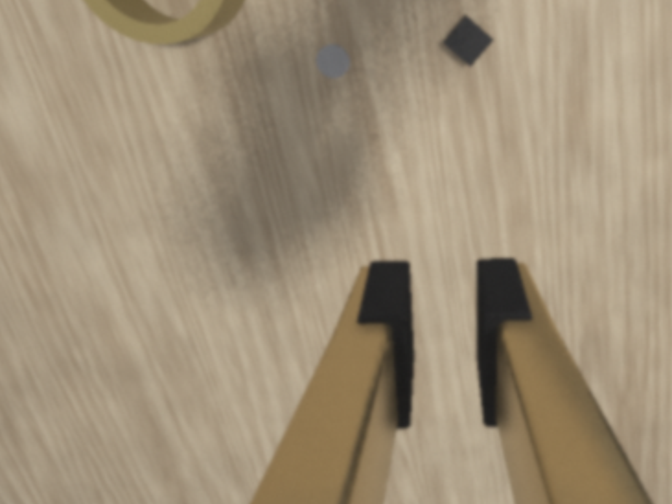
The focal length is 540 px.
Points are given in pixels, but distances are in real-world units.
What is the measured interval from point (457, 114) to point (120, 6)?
0.820 ft

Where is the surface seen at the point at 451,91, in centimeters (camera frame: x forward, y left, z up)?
(40.1, -9.1, 12.7)

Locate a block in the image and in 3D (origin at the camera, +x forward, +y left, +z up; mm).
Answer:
(468, 41), at (358, -94, 151)

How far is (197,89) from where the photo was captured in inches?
17.18

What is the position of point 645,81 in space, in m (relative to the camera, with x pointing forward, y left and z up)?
(0.371, -0.240, 0.132)

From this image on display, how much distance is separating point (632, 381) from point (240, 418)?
15.31 inches

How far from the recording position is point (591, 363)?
1.639 feet

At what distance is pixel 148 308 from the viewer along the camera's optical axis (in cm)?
54.4

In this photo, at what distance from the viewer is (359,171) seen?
44.7 centimetres

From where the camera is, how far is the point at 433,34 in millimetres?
384

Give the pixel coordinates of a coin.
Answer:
[332,61]

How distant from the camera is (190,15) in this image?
36.3 centimetres

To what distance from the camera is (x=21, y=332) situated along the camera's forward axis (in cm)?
57.8

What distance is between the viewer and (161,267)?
20.50 inches
